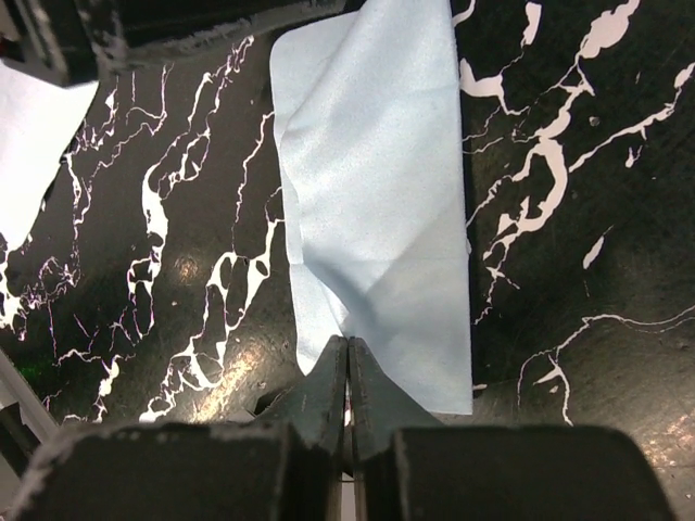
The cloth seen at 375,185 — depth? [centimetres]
14.6 cm
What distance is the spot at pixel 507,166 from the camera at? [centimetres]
13.1 cm
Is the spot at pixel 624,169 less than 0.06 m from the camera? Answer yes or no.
No
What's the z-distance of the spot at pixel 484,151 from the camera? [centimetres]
13.3 cm
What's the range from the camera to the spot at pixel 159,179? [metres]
0.193 m
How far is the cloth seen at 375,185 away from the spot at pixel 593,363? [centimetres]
9.0 cm
